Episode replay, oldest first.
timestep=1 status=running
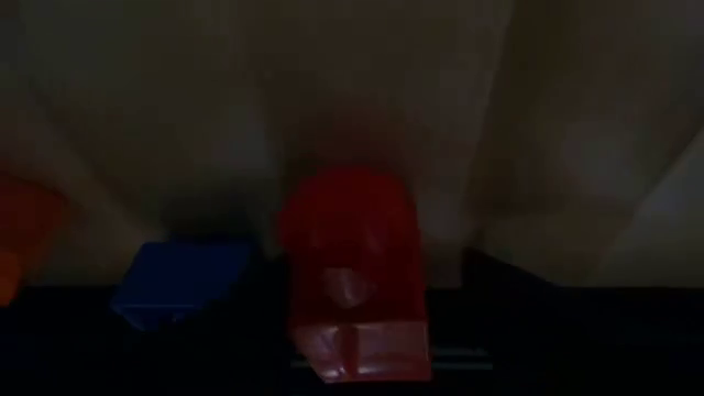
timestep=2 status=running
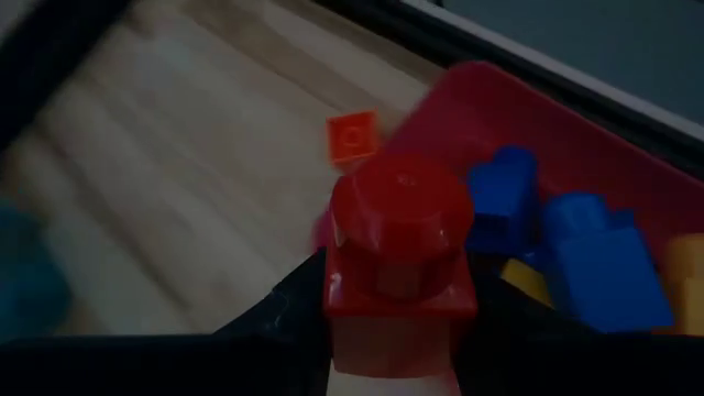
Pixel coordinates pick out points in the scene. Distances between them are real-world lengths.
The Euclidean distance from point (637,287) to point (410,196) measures 4.8 in.
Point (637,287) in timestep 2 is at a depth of 5.3 in.
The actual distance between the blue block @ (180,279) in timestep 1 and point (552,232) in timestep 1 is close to 3.8 in.
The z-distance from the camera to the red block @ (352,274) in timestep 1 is 2.8 in.
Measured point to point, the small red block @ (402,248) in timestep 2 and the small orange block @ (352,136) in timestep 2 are 7.0 in apart.
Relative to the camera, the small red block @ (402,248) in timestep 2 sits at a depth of 2.5 in.
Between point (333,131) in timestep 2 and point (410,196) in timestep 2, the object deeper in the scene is point (333,131) in timestep 2.
